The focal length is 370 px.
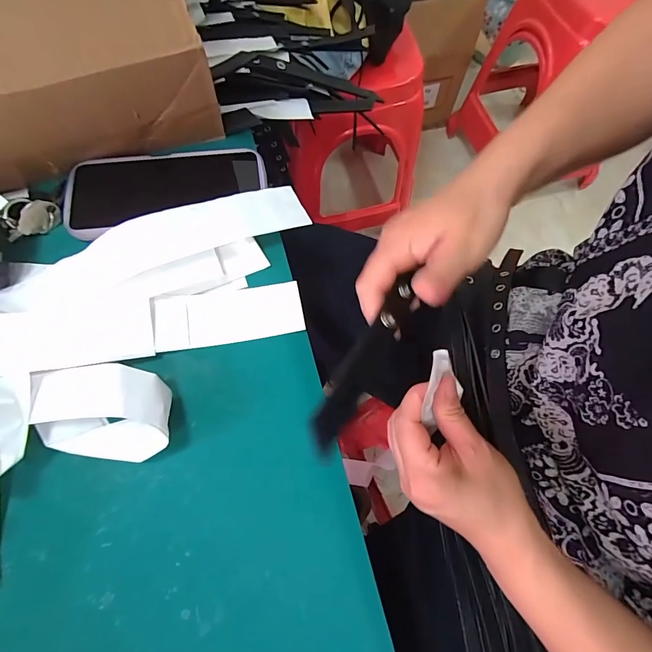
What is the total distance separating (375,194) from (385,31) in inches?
25.95

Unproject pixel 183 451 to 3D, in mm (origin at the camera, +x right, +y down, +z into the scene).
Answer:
(-100, 88, 263)

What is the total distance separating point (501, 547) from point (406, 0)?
154.8cm

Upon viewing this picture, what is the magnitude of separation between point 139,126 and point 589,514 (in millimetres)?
469

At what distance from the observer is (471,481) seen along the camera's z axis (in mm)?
228

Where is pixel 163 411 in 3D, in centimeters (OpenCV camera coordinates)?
(-10.7, 5.7, 24.8)

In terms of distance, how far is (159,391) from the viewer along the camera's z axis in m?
0.26

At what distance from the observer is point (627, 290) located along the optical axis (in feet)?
0.66

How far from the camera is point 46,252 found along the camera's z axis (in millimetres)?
319

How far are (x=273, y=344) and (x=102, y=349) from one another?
123 mm

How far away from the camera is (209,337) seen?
294 mm

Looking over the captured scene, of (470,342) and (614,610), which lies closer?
(614,610)

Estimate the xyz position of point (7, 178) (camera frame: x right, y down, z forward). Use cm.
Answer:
(-28.2, -13.0, 33.1)

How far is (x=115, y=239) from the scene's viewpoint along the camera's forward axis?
0.951 ft

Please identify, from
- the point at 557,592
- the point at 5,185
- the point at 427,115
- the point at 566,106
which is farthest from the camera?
the point at 427,115

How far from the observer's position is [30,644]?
0.22 metres

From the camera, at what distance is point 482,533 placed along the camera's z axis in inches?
9.12

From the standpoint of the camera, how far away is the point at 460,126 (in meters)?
1.35

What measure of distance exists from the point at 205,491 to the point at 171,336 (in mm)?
116

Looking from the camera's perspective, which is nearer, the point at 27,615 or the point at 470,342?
the point at 27,615

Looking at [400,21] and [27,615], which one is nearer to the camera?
[27,615]

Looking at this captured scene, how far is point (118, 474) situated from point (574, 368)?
31.0 centimetres

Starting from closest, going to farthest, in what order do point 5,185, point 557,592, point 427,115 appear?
point 557,592 < point 5,185 < point 427,115
